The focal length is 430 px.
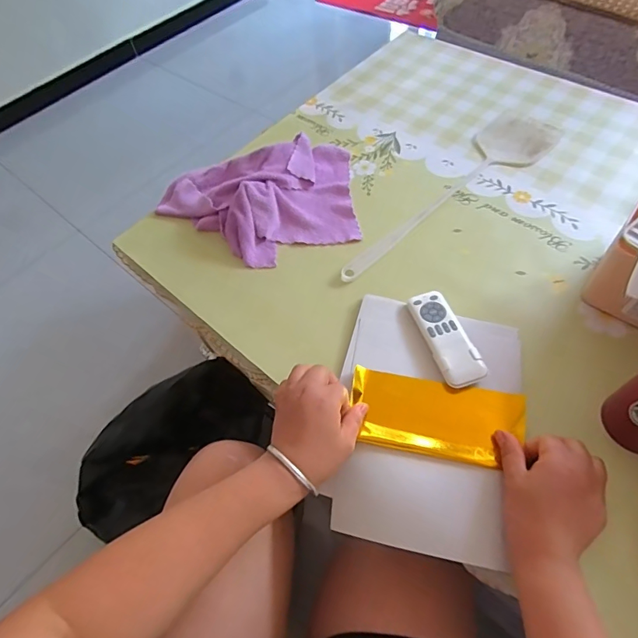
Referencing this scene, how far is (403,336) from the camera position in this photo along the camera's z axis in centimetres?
51.0

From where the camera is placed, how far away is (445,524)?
401 millimetres

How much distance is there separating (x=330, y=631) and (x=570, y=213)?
24.44 inches

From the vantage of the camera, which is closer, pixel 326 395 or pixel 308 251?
pixel 326 395

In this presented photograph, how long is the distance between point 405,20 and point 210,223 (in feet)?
6.878

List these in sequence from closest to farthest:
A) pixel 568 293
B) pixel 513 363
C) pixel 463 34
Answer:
1. pixel 513 363
2. pixel 568 293
3. pixel 463 34

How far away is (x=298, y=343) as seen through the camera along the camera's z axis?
533mm

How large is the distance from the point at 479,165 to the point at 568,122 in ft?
0.595

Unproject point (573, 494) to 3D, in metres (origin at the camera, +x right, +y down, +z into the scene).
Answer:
(0.213, 0.147, 0.357)

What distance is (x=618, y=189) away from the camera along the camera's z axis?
627 mm

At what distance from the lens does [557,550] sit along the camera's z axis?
0.343 m

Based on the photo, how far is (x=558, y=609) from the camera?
0.320 m

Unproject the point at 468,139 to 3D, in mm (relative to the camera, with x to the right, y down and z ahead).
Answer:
(251, -302, 718)

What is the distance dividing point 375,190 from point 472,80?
34.7 centimetres

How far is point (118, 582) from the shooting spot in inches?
12.42

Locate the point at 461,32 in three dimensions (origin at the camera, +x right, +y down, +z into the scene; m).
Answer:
(0.420, -0.843, 1.255)

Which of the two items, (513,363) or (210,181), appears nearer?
(513,363)

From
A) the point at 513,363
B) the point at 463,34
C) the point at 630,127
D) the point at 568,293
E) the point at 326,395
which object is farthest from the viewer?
the point at 463,34

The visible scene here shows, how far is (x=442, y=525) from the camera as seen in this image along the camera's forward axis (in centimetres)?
40.1

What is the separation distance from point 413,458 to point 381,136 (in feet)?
1.822

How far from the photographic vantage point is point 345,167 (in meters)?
0.700

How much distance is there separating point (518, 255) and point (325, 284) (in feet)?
0.877
